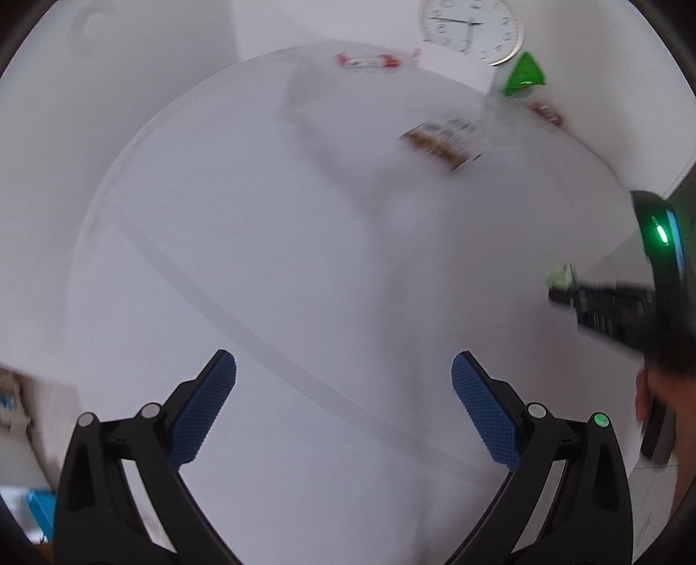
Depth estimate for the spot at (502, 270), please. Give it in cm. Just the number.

26.2

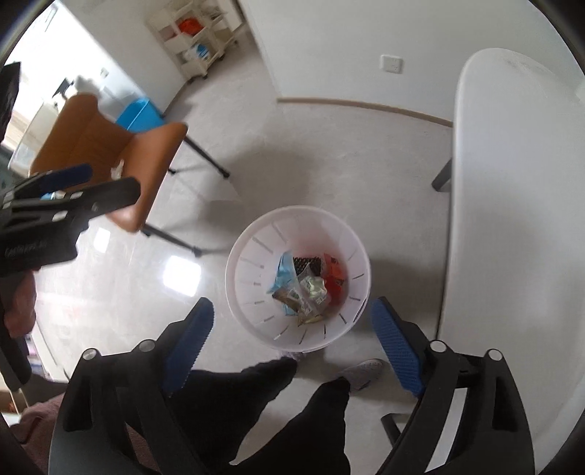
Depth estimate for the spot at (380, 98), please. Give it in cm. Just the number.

96.5

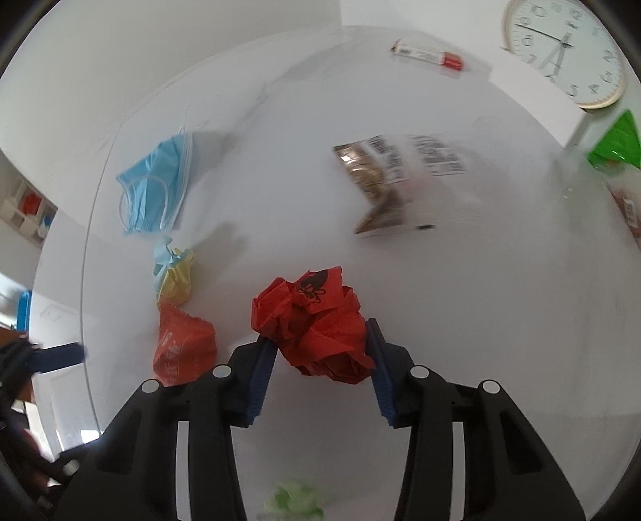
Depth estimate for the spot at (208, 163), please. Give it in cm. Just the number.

23.2

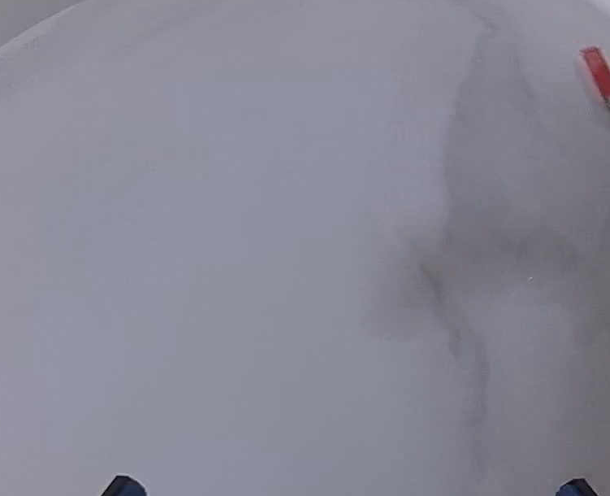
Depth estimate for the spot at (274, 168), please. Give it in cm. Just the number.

21.7

